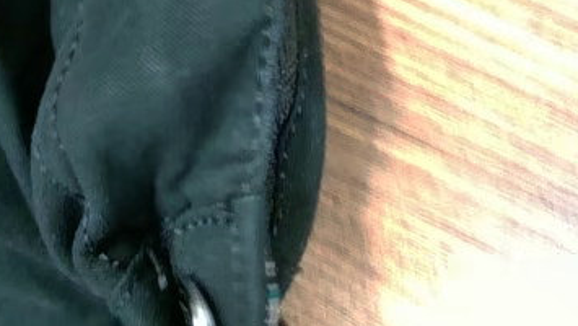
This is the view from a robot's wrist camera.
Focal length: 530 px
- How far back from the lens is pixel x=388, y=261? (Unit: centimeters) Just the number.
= 10.5
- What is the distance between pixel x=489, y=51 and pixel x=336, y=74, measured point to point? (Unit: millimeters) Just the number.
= 28
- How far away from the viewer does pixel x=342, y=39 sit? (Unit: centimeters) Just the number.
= 10.1
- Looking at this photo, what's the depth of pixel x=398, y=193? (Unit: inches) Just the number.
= 4.1
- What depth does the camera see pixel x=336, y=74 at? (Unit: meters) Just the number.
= 0.102
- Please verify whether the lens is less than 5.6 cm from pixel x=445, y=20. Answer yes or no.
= no
